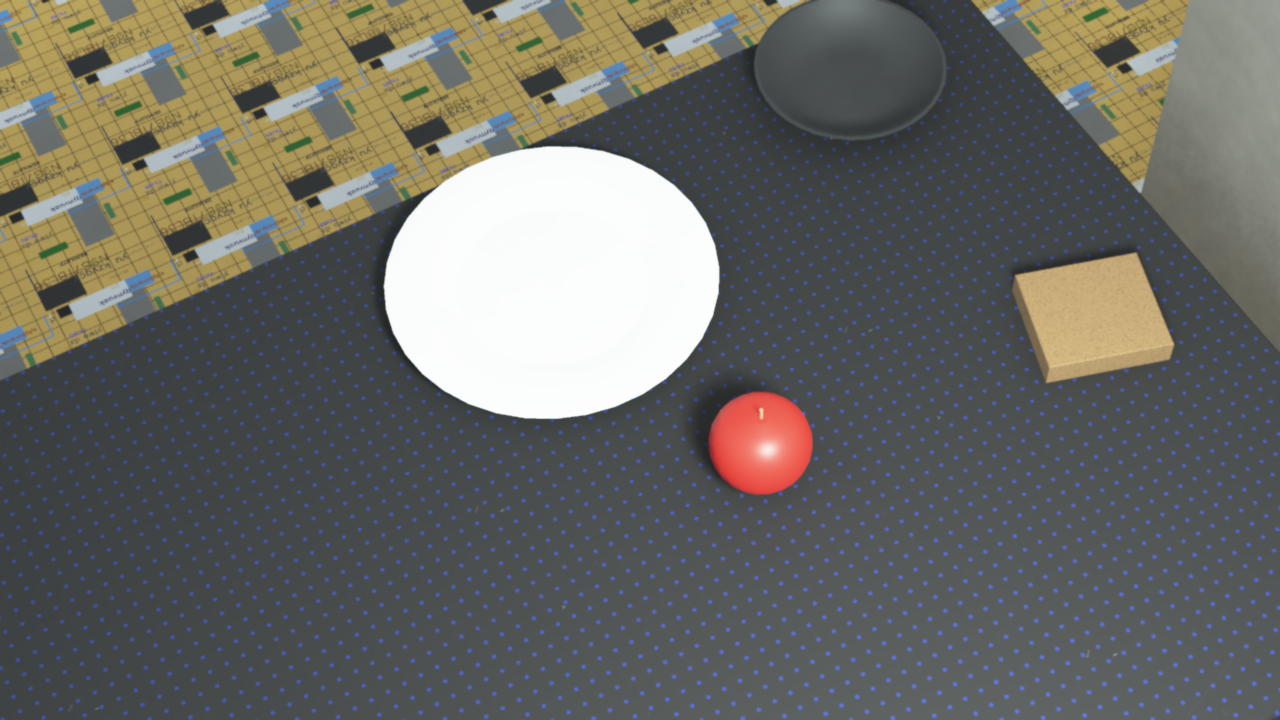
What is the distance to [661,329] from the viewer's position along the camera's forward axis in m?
1.70

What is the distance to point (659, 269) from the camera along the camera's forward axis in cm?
173.8

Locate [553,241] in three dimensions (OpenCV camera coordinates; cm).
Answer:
(-6.7, -9.2, 175.9)

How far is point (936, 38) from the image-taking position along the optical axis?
72.15 inches

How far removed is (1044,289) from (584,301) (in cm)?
34.6

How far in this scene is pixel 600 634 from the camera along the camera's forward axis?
157.4cm

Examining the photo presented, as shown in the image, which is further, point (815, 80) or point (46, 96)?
point (46, 96)

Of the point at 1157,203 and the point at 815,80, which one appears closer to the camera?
the point at 815,80

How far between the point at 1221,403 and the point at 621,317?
1.469ft

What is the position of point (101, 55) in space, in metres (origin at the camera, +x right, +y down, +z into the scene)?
(-0.703, -0.398, 2.967)

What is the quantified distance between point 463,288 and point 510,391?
0.11 metres

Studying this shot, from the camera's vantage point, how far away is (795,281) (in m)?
1.74

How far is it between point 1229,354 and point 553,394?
1.649 ft

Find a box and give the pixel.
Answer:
(1092, 317)

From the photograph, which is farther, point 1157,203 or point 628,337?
point 1157,203

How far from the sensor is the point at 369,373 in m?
1.70

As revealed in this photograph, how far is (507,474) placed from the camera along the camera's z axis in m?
1.65

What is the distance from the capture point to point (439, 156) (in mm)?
2857
